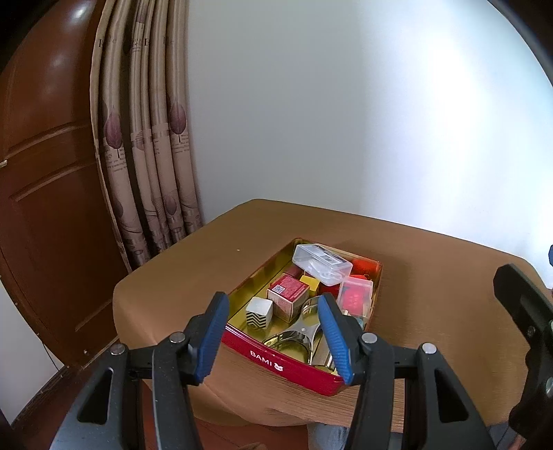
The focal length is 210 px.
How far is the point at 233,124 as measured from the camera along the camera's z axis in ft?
2.45

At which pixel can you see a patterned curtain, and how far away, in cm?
[145, 156], 66.3 cm

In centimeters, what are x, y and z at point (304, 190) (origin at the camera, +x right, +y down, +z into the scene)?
(10.7, -16.5, 74.2)

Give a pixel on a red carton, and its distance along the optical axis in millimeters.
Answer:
(289,297), 288 millimeters

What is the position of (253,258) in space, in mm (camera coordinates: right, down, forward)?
(-46, 47, 455)

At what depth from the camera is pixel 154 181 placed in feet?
2.42

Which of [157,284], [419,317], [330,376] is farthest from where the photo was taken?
[157,284]

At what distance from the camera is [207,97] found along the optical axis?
738 millimetres

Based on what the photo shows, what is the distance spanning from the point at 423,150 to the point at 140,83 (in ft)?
3.29

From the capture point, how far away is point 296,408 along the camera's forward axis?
7.48 inches

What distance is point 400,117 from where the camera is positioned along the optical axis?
47.1 centimetres

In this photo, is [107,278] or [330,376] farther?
[107,278]

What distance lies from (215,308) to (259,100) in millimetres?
768

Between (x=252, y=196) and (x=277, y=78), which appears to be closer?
(x=277, y=78)

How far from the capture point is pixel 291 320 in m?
0.30

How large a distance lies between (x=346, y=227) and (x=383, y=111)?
1.245 feet

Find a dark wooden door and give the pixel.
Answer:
[45,173]

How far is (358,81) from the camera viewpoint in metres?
0.48

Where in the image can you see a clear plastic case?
(321, 260)

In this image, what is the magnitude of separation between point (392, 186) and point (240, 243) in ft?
1.64

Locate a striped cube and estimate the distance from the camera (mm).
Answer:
(258, 312), 282 mm

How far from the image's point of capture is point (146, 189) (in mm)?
704

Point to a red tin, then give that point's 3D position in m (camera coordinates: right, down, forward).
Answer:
(277, 360), at (0.002, 0.138, 0.208)
